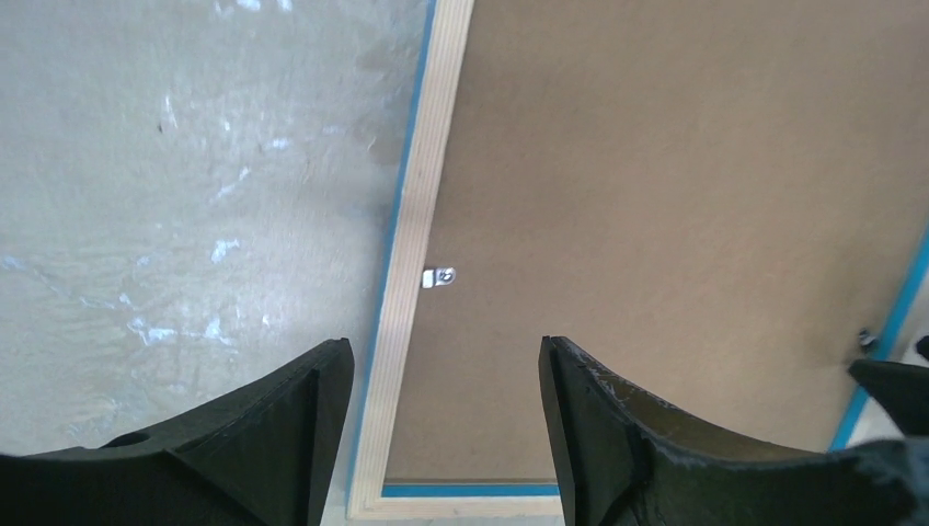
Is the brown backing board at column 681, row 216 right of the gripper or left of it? Pretty sure it's right.
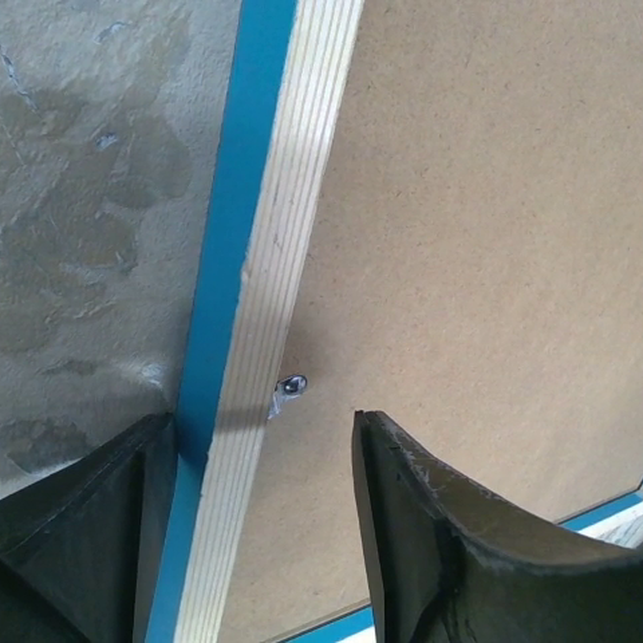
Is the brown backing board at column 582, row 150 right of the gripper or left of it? Pretty sure it's right.
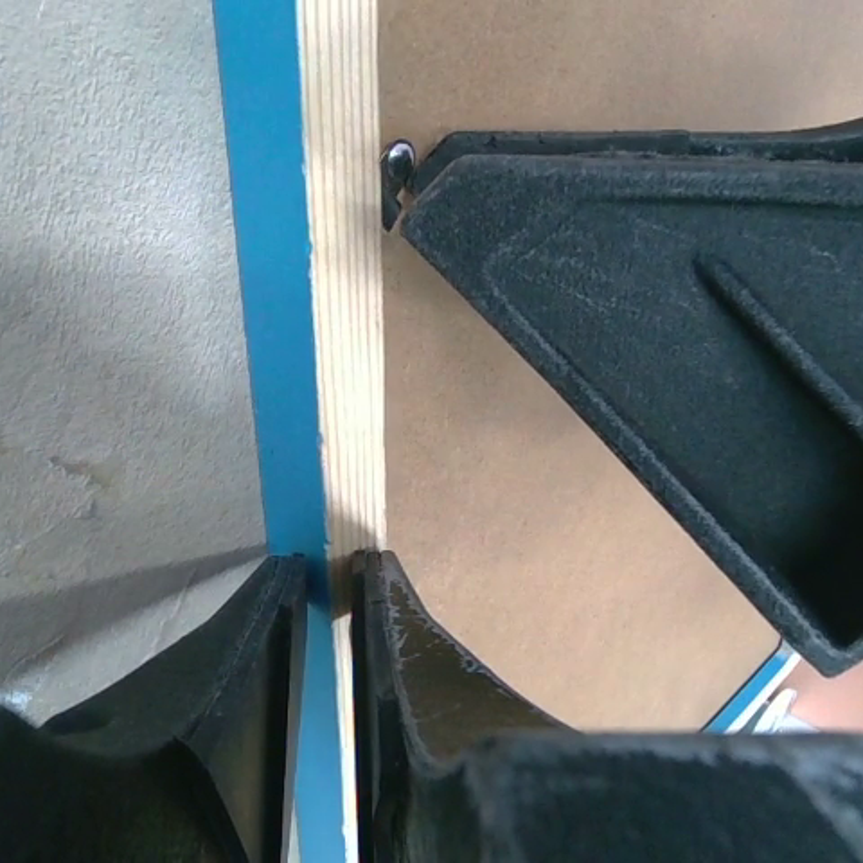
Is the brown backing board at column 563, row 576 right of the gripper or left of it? Pretty sure it's right.
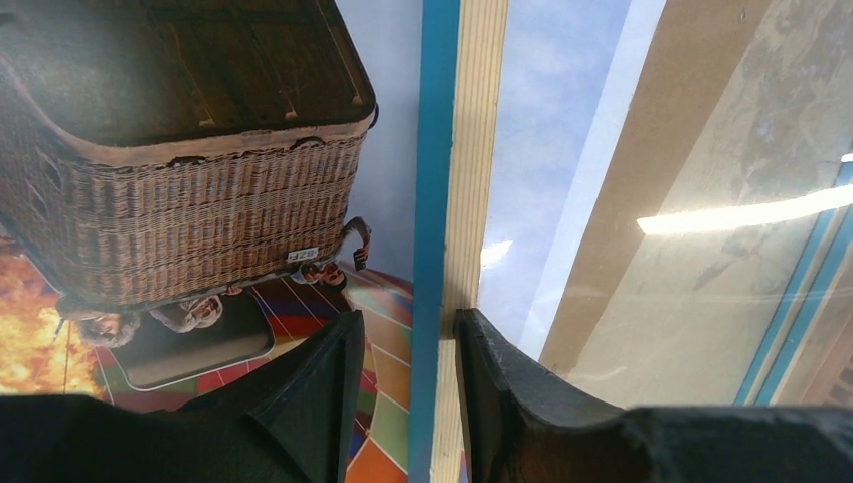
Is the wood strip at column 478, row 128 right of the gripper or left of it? Pretty sure it's right.
